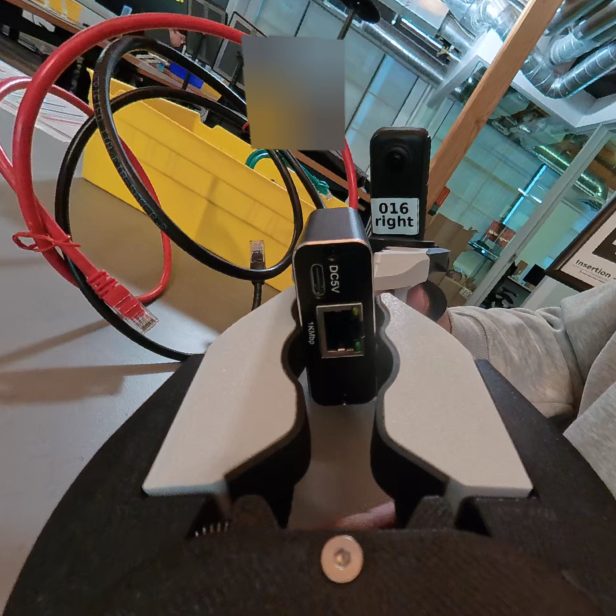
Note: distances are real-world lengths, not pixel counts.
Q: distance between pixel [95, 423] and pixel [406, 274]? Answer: 0.162 m
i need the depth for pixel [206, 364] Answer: 0.094 m
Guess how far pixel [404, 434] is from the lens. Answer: 0.069 m
